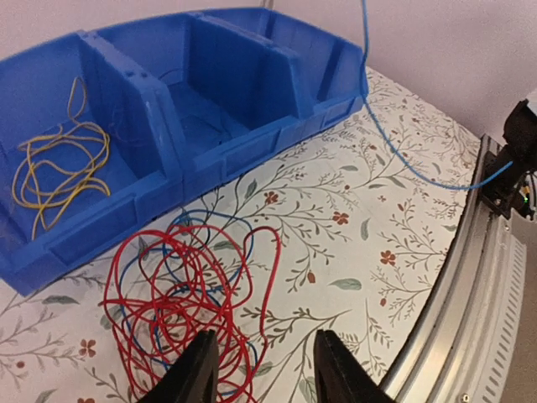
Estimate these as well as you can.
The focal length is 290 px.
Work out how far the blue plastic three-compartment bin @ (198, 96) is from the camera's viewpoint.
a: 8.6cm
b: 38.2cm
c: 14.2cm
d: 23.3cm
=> b
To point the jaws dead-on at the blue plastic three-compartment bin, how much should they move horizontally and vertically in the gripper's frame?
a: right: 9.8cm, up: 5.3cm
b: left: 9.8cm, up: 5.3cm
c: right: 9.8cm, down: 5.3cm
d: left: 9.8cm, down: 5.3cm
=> b
